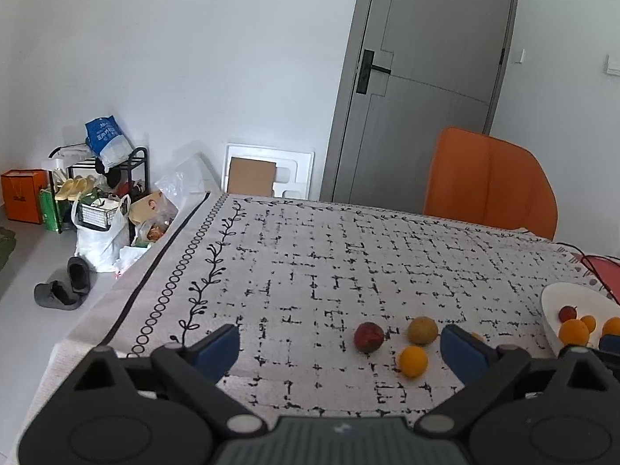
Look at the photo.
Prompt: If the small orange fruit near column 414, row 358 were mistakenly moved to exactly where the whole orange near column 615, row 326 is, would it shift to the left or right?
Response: right

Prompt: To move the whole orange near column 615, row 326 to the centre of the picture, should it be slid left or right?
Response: left

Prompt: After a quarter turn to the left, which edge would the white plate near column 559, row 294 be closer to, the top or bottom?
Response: top

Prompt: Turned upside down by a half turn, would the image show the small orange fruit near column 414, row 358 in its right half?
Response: no

